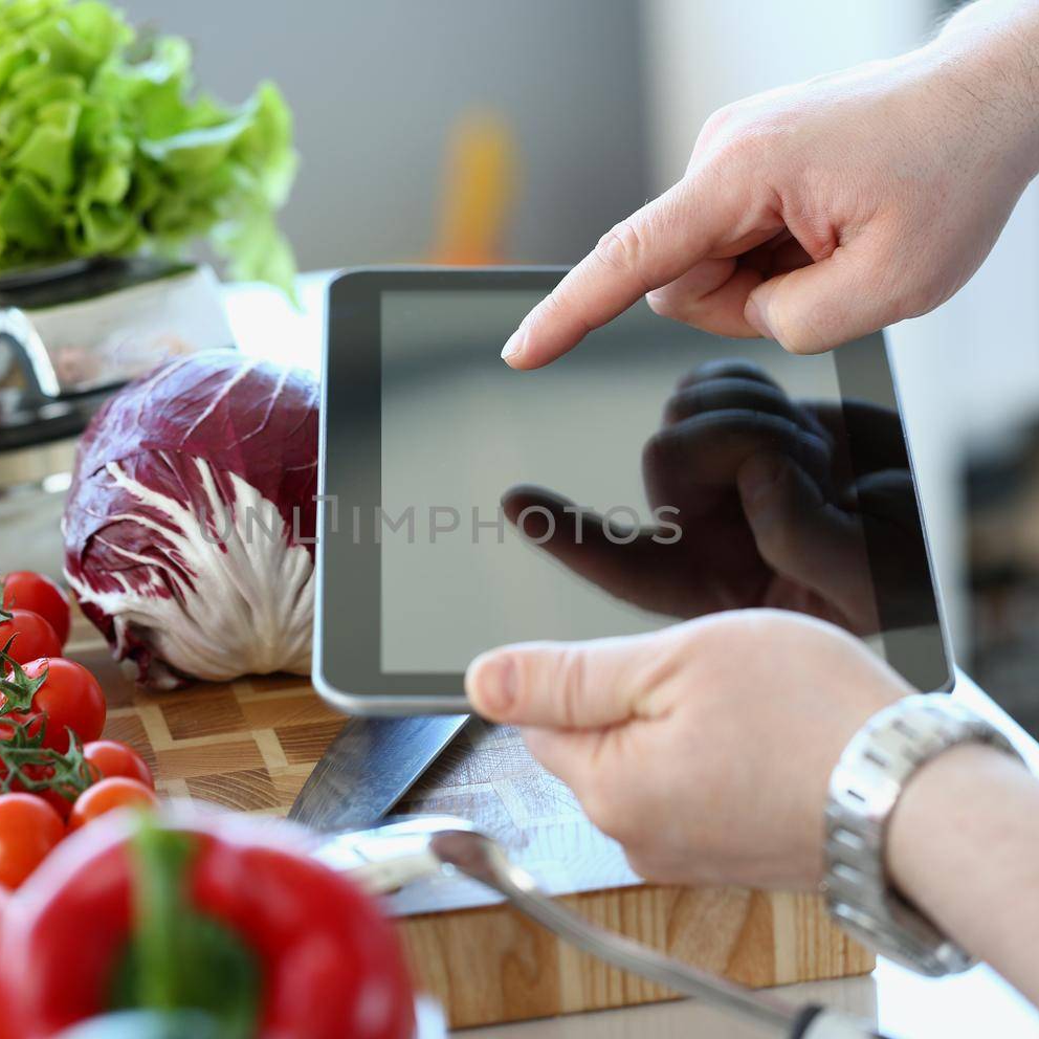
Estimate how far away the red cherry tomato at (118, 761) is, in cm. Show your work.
Edge pixels: (83, 754), (150, 769)
Real span: about 3.1 cm
Span in pixels = sqrt((150 - 83)^2 + (769 - 754)^2) = 69 px
Focal length: about 1550 px
Depth = focal length * real span / span in pixels = 1550 * 3.1 / 69 = 69.6 cm
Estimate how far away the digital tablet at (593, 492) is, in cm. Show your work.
Edge pixels: (320, 492), (918, 492)
Real span: about 30.3 cm
Span in pixels = 918 - 320 = 598 px
Depth = focal length * real span / span in pixels = 1550 * 30.3 / 598 = 78.5 cm
